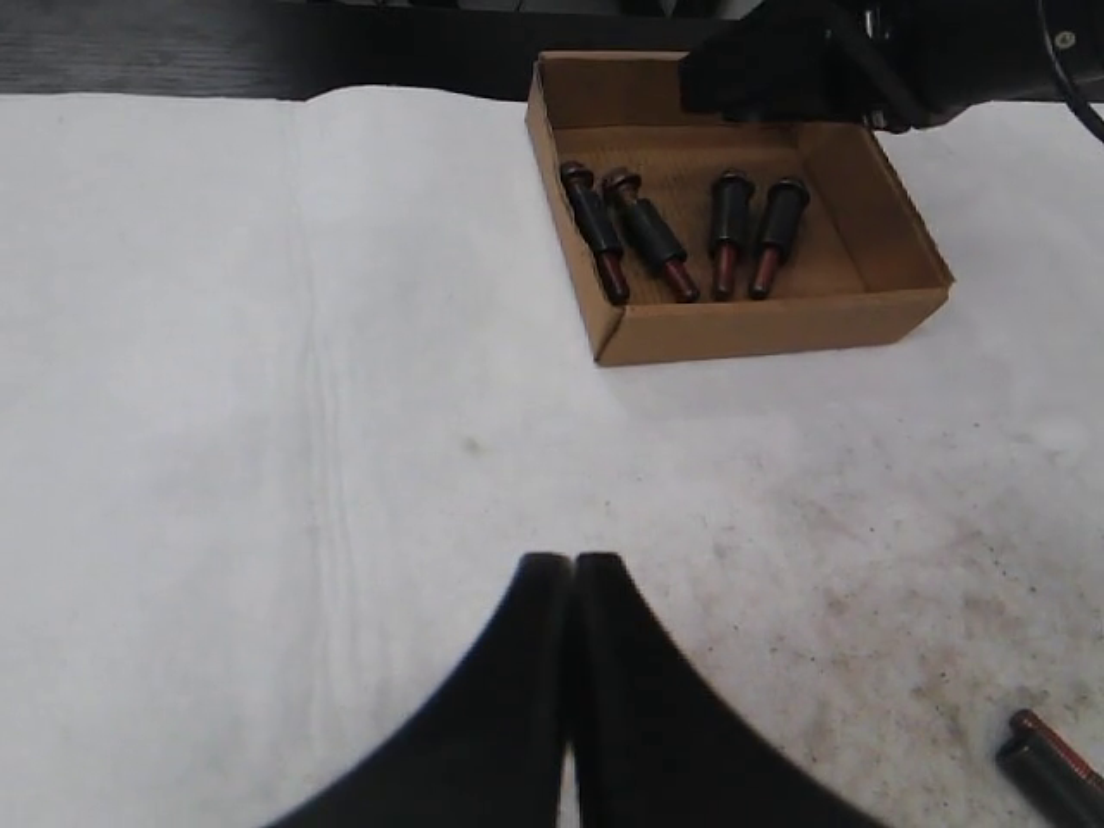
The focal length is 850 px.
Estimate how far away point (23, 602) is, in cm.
26.4
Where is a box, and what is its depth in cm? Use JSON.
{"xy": [759, 330], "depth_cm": 35.7}
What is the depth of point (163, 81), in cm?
39.3
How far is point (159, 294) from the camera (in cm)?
33.2
